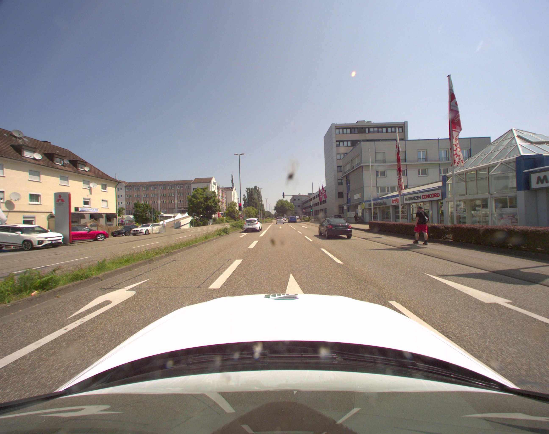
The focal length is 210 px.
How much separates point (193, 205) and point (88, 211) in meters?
22.7

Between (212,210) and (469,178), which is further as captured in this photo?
(212,210)

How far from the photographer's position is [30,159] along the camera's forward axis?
25.7 m

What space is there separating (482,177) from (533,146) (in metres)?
2.88

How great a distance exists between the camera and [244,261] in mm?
6994

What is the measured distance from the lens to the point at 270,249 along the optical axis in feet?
31.9

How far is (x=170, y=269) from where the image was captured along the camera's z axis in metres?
6.16

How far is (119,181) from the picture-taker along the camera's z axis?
38.3 metres

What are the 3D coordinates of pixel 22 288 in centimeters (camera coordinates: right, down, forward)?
(-499, 140, 401)

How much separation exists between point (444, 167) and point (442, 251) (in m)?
37.5

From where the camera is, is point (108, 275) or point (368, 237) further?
point (368, 237)

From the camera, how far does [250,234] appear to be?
59.1 ft

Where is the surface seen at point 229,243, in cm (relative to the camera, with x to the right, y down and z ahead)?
(-291, 164, 1226)

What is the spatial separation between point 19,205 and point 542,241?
42.2 meters

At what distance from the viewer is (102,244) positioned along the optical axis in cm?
1666

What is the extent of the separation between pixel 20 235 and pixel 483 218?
1307 inches

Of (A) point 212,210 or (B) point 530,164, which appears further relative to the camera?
(A) point 212,210

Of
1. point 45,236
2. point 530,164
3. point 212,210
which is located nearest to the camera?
point 530,164

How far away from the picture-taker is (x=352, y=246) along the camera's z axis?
32.7 ft

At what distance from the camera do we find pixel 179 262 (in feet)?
24.0

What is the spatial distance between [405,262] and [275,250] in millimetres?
4960

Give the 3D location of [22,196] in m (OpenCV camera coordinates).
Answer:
(-30.27, -2.19, 24.33)

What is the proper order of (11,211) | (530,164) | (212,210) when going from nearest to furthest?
1. (530,164)
2. (11,211)
3. (212,210)
